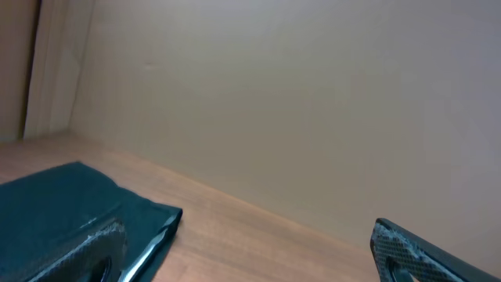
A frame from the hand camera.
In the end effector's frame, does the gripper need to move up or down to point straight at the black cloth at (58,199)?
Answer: down
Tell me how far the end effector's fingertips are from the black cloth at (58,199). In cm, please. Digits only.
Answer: 42.3
